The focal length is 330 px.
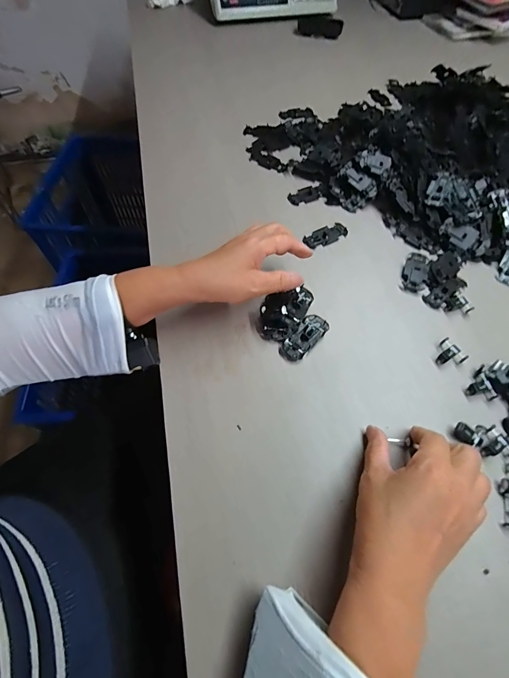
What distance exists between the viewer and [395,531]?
230 mm

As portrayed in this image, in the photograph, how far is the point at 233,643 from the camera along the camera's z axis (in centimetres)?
24.8

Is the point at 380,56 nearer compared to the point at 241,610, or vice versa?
the point at 241,610

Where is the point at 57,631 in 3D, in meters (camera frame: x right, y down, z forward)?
(-0.164, 0.244, 0.274)

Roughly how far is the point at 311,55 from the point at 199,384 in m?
0.86

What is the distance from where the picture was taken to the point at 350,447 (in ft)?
1.06

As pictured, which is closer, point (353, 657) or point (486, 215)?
point (353, 657)

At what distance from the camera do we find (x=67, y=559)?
0.32m

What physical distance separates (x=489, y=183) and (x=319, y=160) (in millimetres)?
257

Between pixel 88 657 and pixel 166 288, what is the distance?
0.33 m

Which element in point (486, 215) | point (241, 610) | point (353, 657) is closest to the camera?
point (353, 657)

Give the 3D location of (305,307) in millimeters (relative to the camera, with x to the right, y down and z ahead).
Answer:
(61, -38, 396)

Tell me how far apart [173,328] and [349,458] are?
0.23 meters

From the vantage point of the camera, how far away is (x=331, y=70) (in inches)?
30.61

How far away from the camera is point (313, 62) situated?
2.526 feet

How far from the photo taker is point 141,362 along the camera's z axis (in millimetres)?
338

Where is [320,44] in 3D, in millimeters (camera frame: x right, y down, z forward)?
(161, -720, 805)

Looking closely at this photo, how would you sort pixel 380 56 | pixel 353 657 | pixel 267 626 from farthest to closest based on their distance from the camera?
pixel 380 56
pixel 267 626
pixel 353 657

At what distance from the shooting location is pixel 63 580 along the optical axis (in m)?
0.30

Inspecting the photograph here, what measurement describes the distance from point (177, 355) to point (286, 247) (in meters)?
0.17

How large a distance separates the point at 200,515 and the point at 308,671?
0.14 meters

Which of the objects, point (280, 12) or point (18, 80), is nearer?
point (280, 12)

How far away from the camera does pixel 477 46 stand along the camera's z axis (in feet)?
2.73
